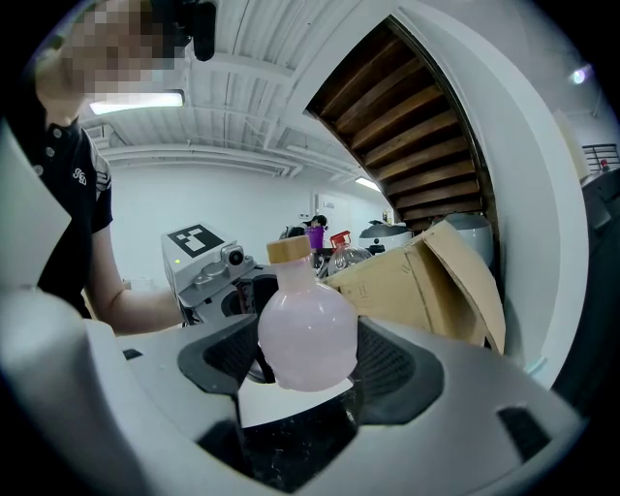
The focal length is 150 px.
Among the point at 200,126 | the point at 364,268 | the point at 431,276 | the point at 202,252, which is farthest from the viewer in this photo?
the point at 200,126

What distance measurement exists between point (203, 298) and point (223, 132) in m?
2.69

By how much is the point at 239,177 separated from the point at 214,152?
615 mm

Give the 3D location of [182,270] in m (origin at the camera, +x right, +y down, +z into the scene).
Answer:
(-0.127, 0.026, 0.116)

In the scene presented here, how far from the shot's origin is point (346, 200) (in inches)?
133.97

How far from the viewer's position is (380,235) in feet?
4.39

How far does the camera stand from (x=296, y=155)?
2115 mm

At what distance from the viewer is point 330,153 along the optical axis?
2428 mm

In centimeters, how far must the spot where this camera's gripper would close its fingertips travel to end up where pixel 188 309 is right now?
11.0

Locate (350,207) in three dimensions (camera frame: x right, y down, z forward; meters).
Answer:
(0.957, -0.889, 3.454)

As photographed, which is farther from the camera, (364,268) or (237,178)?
(237,178)

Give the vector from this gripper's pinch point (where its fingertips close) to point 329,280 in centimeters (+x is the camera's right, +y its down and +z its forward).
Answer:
(7.3, 7.5, 39.5)

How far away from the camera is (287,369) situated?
0.242 feet

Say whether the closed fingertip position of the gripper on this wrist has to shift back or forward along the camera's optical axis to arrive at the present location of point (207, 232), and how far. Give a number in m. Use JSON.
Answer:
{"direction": "forward", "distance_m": 0.064}

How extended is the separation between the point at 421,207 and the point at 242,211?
2.94 m

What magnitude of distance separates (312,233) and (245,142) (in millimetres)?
2189

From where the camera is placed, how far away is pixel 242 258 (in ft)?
0.56

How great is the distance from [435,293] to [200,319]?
0.33 m

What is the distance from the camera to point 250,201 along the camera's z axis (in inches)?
94.04

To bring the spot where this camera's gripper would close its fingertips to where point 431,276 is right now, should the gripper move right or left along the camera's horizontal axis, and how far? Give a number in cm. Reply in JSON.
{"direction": "right", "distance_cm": 21.3}

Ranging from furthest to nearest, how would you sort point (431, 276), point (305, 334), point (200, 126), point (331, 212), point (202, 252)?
1. point (331, 212)
2. point (200, 126)
3. point (431, 276)
4. point (202, 252)
5. point (305, 334)

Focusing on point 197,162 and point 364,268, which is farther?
point 197,162

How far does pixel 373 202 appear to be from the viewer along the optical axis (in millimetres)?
3892

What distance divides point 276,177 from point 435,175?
8.339 feet

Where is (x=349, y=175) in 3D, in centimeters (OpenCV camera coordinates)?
(80.0, -143.3, 285.1)

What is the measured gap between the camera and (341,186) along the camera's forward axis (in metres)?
3.36

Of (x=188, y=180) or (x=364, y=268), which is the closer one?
(x=364, y=268)
